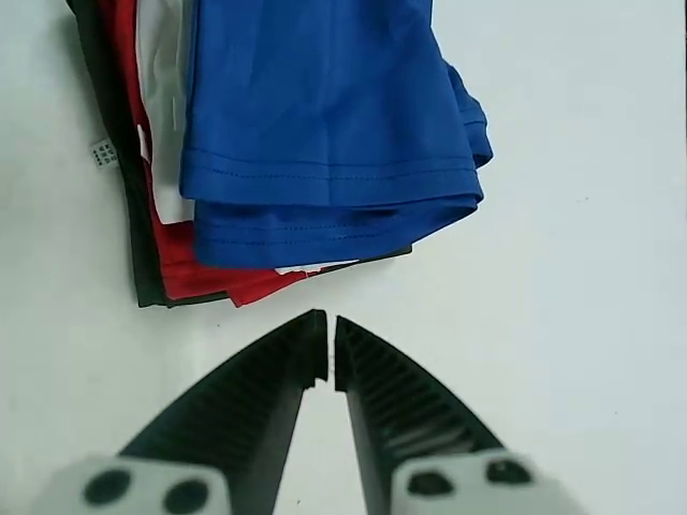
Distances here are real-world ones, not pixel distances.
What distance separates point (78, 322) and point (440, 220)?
0.185m

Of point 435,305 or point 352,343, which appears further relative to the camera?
point 435,305

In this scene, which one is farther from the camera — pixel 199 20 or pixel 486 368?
pixel 486 368

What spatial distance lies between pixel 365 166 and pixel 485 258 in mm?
132

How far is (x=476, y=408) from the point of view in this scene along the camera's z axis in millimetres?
311

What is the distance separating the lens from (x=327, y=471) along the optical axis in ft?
0.915

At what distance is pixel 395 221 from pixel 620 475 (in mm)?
272

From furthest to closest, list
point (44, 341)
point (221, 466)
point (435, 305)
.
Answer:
point (435, 305)
point (44, 341)
point (221, 466)

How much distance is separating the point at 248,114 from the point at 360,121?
5.2 cm

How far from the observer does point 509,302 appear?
12.59 inches

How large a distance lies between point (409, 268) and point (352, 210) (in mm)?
88

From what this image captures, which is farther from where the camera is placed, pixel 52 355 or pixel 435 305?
pixel 435 305

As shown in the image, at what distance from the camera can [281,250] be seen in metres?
0.209

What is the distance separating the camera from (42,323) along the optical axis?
0.235m

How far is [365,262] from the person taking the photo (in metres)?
0.282

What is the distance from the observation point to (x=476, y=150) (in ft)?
0.823

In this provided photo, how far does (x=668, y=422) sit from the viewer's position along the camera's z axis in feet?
1.189

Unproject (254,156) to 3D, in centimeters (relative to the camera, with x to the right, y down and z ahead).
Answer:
(-4.0, -4.1, 19.7)

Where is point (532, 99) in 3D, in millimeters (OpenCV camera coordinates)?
(122, -107, 328)

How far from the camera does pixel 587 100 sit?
34.3 cm

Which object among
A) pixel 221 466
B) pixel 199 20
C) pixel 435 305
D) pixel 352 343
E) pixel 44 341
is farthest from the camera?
pixel 435 305

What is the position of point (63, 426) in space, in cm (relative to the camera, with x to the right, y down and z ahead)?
(-14.1, 8.2, 23.7)

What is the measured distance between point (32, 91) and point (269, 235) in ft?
0.467
